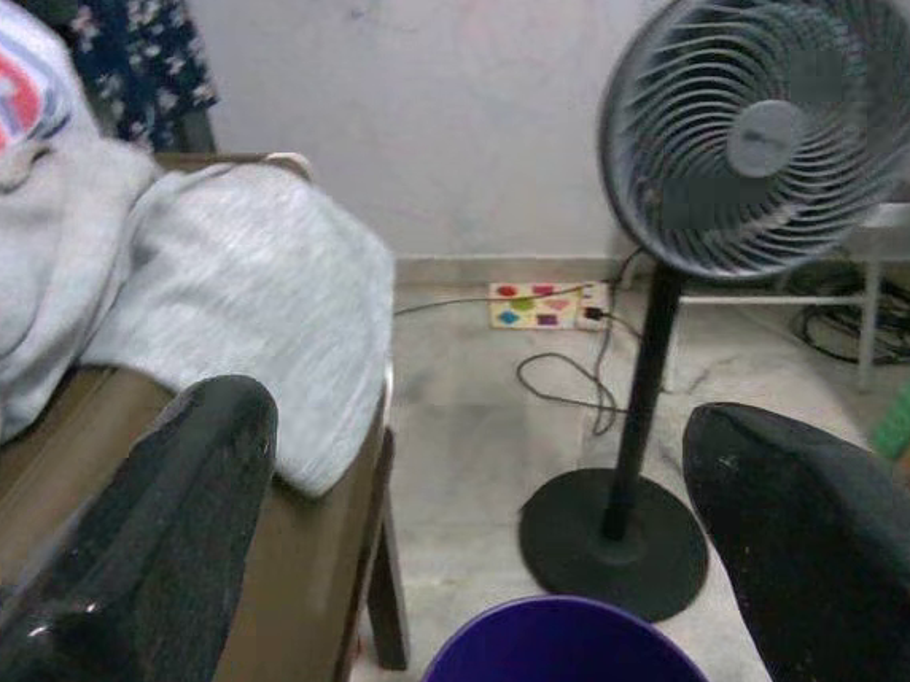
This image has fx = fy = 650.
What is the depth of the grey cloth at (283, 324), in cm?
31.9
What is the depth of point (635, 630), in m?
0.615
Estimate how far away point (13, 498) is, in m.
0.197
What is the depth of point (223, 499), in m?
0.079
